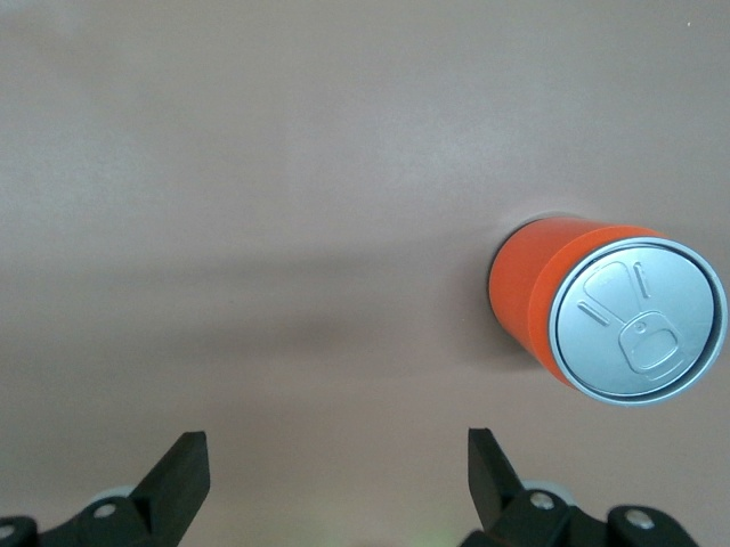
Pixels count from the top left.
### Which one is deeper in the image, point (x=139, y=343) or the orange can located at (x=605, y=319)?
Point (x=139, y=343)

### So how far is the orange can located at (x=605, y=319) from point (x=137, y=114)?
Approximately 24.3 inches

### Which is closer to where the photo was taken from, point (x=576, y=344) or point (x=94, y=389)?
Point (x=576, y=344)

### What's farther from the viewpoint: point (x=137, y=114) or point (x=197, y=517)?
Point (x=197, y=517)

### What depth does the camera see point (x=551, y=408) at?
Approximately 25.4 inches

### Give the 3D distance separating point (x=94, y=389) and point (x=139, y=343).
Approximately 4.3 inches

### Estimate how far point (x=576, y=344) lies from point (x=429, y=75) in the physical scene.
Approximately 14.8 inches

